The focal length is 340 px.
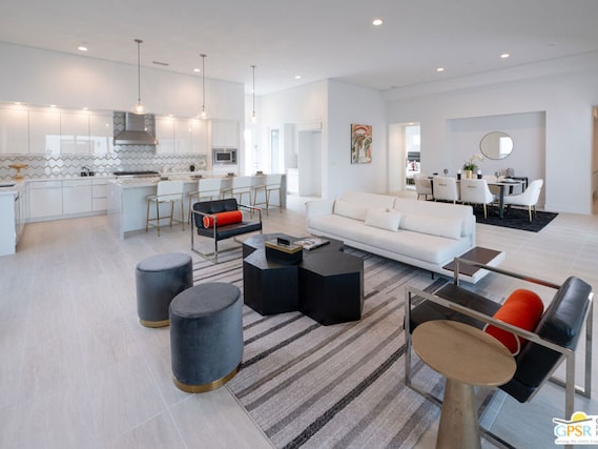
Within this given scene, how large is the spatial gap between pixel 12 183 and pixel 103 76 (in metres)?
3.06

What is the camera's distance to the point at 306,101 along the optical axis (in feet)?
32.8

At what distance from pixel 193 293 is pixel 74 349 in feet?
3.67

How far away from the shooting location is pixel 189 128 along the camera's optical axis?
362 inches

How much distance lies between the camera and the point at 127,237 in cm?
594

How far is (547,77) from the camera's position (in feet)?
25.1

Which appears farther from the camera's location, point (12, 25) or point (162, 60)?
point (162, 60)

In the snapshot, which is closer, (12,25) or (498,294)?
(498,294)

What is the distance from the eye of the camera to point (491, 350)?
155cm

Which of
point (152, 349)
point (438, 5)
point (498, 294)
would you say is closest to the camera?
point (152, 349)

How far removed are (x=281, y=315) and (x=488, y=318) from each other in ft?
5.87

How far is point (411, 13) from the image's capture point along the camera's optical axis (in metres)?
4.96

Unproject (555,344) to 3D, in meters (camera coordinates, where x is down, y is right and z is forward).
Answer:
(0.51, 1.10, 1.43)

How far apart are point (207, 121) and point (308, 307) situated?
305 inches

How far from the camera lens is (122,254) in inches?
194

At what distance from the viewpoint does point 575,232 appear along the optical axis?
5800mm

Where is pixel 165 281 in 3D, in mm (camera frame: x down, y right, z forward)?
(456, -1069, 2812)

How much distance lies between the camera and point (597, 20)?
204 inches

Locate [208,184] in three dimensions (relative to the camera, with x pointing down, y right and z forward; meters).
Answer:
(-0.79, -1.77, 6.85)

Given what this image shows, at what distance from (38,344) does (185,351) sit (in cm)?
145

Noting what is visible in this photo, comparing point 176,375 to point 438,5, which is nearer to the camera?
point 176,375

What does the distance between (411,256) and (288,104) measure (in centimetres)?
810

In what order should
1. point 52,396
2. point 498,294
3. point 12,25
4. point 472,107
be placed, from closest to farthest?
1. point 52,396
2. point 498,294
3. point 12,25
4. point 472,107
